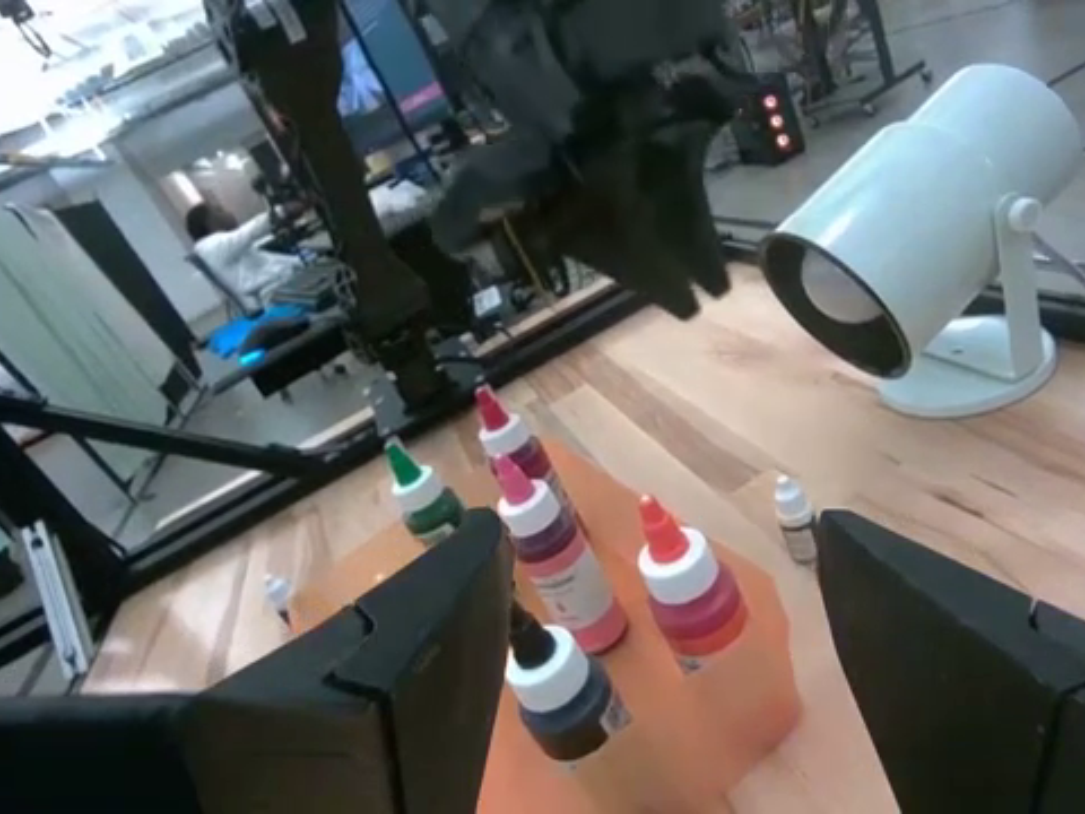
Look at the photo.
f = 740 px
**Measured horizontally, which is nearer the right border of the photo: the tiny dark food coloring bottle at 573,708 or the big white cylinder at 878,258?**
the big white cylinder

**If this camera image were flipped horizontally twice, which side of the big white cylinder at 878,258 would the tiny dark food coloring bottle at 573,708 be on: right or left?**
left

